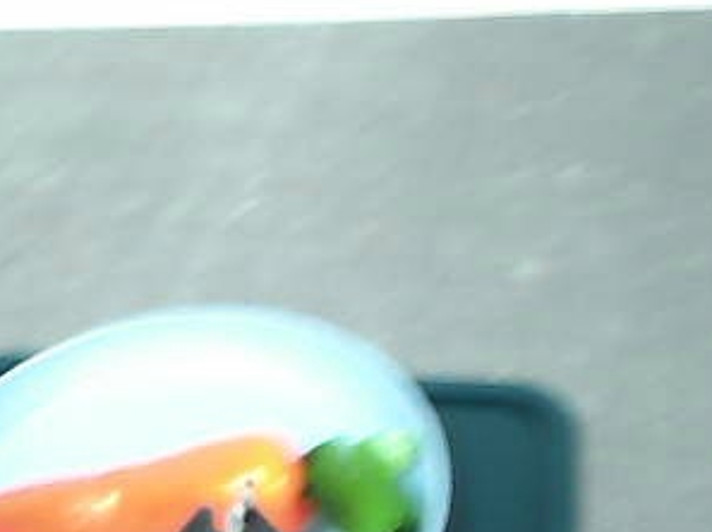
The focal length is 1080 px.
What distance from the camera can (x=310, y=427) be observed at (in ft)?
1.40

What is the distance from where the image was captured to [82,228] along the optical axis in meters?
0.59

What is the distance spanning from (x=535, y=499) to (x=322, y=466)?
3.54 inches

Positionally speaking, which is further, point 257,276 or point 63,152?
point 63,152

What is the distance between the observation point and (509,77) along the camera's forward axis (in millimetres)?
682

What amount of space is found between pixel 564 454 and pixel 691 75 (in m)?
0.32

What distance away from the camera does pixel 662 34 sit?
70.9cm

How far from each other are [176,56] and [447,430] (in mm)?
411

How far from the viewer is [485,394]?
450mm

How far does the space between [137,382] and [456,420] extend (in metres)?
0.13

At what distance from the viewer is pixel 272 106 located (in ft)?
2.23

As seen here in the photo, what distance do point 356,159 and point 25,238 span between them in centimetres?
19.1

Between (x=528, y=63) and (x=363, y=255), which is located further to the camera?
(x=528, y=63)

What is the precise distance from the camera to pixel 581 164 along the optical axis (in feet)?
1.96

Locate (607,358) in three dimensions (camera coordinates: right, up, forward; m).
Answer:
(0.105, -0.039, 0.472)

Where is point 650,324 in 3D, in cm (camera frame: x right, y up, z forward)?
(12.6, -2.6, 48.7)

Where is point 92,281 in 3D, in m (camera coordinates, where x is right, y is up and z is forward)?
(-0.135, -0.008, 0.546)

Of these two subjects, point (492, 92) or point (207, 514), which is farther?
point (492, 92)

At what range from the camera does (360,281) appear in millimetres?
529

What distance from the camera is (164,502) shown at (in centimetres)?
36.8

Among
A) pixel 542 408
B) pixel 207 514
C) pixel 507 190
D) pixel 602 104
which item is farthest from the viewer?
pixel 602 104

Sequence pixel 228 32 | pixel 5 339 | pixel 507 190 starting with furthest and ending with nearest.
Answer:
pixel 228 32
pixel 507 190
pixel 5 339
